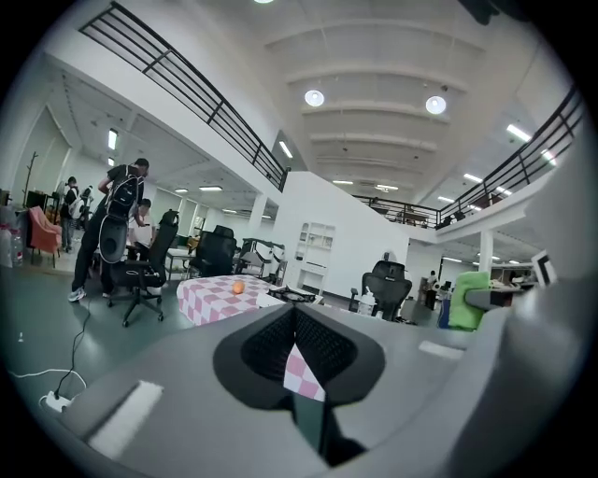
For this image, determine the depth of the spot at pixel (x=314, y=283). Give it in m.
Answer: The depth is 3.937m.
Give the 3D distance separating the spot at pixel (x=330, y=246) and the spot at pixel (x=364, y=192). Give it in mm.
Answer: Around 5912mm.
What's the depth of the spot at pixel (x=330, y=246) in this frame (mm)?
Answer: Its depth is about 3798mm.
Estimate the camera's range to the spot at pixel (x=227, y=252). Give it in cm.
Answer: Depth: 209.8cm.
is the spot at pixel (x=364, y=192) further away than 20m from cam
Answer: Nope.
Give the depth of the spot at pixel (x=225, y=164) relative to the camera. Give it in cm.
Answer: 251.9cm, roughly.
